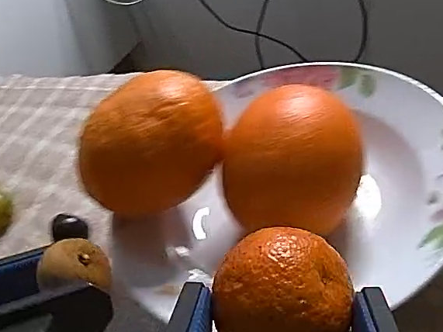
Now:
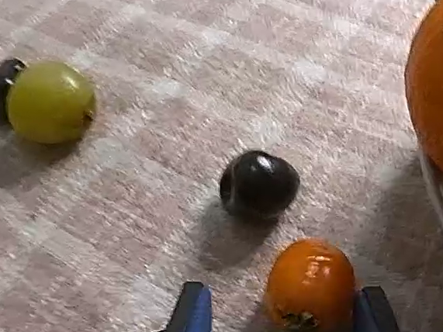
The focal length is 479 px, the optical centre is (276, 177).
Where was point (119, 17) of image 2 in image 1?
[34, 149]
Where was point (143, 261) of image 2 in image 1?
hidden
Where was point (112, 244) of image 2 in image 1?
hidden
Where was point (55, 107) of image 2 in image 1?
out of view
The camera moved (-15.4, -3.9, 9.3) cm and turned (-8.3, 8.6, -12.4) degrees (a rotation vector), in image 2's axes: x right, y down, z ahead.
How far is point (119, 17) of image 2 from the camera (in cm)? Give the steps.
Same point in image 1: (34, 149)
Lens distortion: too large to triangulate
Depth ≈ 22.0 cm
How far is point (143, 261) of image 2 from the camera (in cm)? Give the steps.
Same point in image 1: hidden, so can't triangulate
Depth ≈ 14.2 cm
